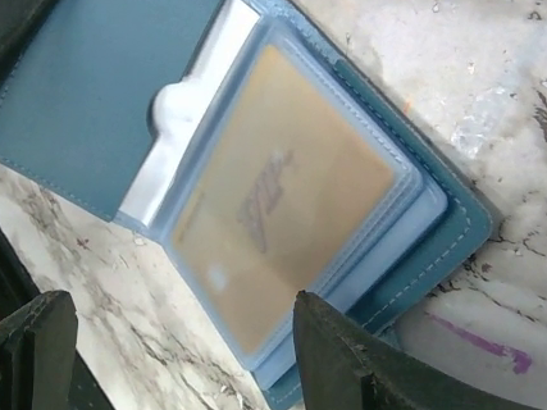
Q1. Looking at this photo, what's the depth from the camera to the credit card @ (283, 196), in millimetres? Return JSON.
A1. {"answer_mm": 170}

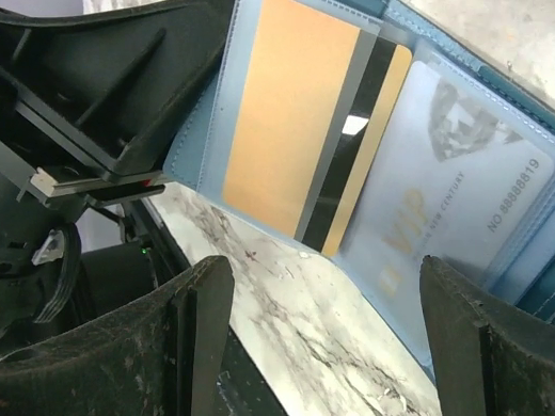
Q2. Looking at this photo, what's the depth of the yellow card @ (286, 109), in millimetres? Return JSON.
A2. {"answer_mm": 166}

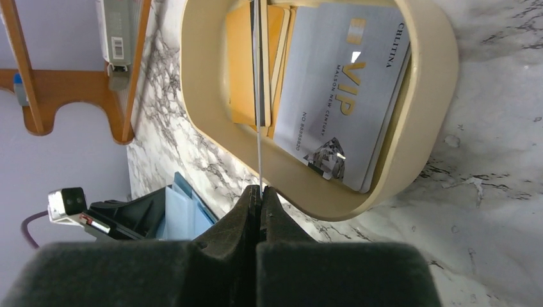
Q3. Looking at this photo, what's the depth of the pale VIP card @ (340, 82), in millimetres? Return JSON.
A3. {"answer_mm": 141}

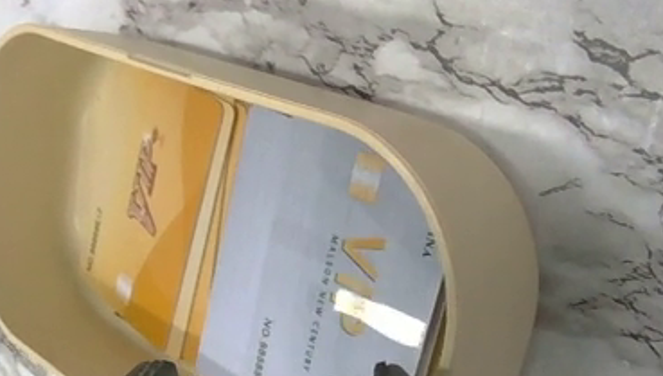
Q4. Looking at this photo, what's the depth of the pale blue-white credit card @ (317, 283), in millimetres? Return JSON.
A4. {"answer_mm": 203}

